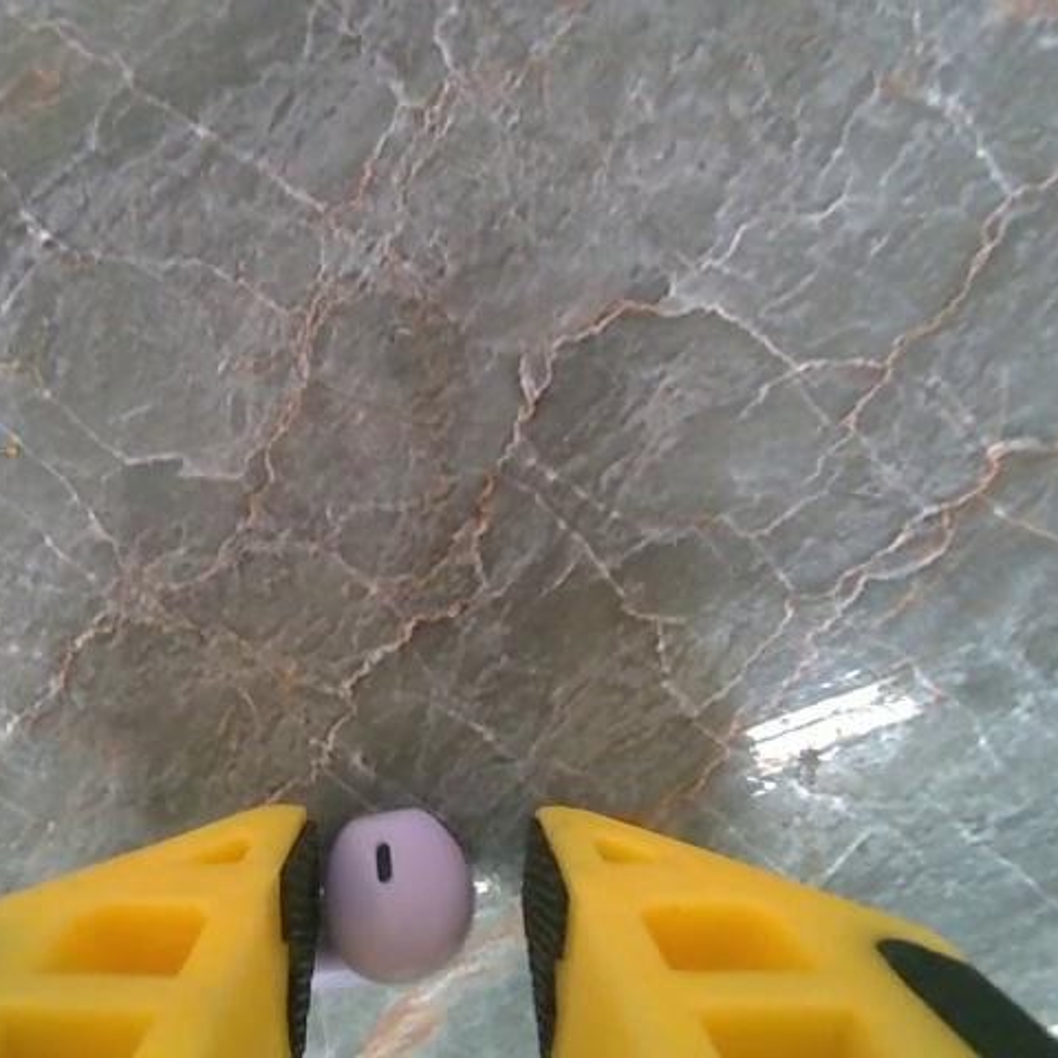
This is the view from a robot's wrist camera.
Prompt: Check whether the width of the loose earbud is under 34 mm.
Options: No | Yes
Response: Yes

Prompt: Estimate the distance between the camera and the loose earbud.
Options: 147 mm | 84 mm | 48 mm
Response: 84 mm

